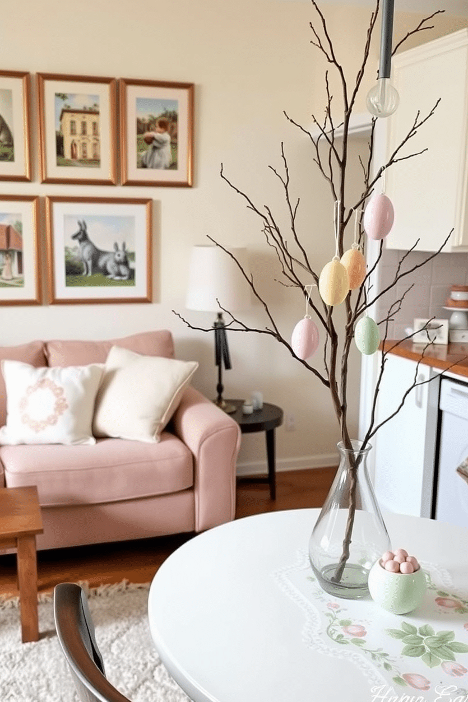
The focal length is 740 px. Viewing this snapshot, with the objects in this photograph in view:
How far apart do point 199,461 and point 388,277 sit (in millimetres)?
1246

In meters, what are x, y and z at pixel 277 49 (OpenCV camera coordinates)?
(0.23, -1.59, 3.96)

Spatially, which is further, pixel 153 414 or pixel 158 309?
pixel 158 309

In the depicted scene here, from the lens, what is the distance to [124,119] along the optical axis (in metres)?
3.77

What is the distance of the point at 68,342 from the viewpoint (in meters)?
3.67

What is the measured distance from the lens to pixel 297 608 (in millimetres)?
1342

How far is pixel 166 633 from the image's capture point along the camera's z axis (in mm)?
1248

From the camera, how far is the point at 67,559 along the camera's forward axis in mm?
3218

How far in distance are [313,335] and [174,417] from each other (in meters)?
2.23

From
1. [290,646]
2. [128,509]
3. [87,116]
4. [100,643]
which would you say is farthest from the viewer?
[87,116]

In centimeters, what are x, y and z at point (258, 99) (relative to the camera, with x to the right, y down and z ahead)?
(13, -134, 399)

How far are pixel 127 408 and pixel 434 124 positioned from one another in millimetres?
1836

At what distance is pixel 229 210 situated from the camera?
4033 millimetres

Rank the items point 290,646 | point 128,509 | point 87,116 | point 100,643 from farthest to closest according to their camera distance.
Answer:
point 87,116
point 128,509
point 100,643
point 290,646

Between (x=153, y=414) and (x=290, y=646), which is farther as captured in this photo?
(x=153, y=414)

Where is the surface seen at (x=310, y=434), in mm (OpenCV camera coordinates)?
(456, 496, 4400)

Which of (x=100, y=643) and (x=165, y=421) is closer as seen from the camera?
(x=100, y=643)

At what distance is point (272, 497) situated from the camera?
12.9 feet

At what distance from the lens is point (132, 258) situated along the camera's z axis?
3.90 m

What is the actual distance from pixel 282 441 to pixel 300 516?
262cm

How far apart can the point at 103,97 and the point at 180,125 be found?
0.41 meters

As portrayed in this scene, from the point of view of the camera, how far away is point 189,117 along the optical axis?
12.7 feet

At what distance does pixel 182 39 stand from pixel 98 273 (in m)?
1.26
